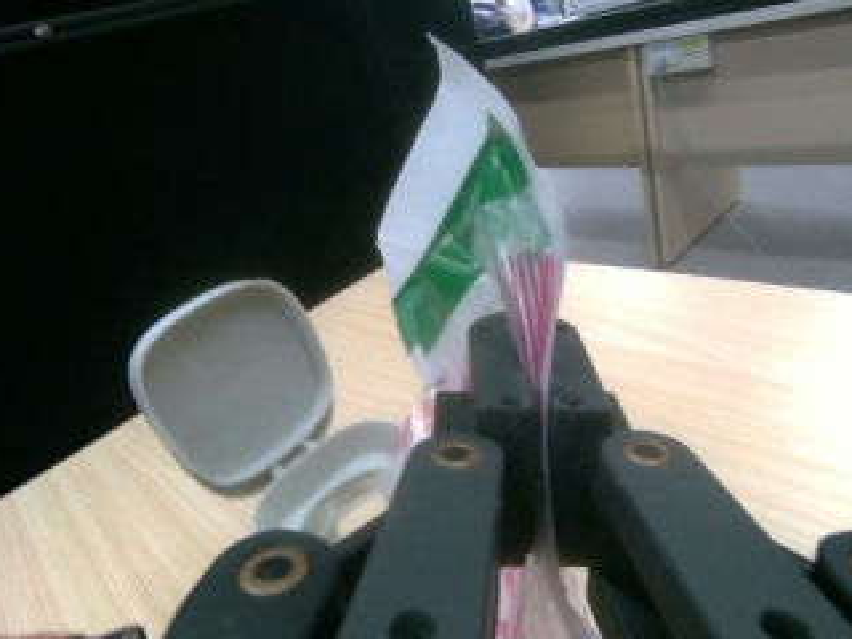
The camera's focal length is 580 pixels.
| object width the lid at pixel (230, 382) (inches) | 2.9 |
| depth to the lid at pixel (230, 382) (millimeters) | 235 |
